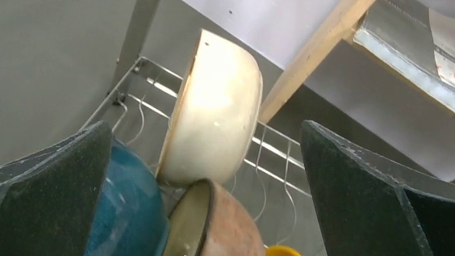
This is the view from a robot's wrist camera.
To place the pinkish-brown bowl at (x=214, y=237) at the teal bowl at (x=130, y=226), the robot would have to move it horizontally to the left in the image.
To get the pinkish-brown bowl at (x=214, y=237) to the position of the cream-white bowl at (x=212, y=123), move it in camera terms 0 cm left, 5 cm up and 6 cm forward.
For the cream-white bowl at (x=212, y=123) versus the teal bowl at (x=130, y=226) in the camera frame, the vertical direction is up.
